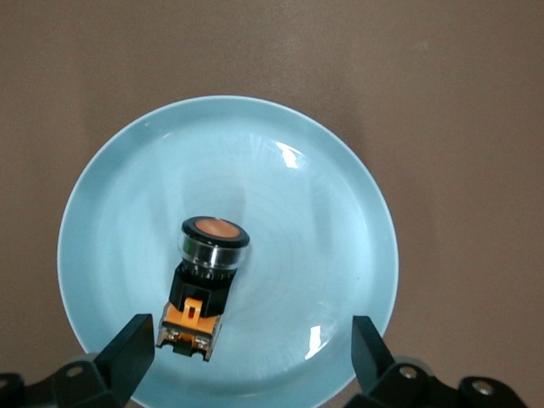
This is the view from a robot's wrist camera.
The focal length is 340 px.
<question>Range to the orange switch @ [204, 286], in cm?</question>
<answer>16.7</answer>
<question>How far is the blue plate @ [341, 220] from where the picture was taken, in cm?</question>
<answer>19.5</answer>
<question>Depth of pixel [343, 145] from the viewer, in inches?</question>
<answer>7.2</answer>
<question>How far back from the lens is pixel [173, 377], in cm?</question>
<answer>20.2</answer>
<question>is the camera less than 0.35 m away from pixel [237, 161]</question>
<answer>Yes</answer>
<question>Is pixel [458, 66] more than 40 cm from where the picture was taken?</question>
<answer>No</answer>
